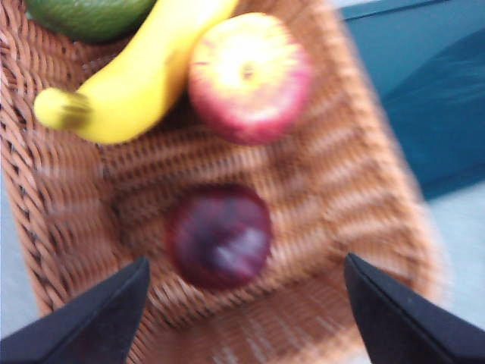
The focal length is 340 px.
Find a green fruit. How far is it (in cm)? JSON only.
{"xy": [92, 15], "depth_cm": 20.3}
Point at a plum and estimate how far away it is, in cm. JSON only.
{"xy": [220, 237], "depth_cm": 16.8}
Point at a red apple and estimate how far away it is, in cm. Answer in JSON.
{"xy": [249, 76], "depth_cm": 18.2}
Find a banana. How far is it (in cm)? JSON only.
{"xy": [137, 84], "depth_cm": 18.6}
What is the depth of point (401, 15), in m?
0.286
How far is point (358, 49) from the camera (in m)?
0.274
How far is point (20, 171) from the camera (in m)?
0.168
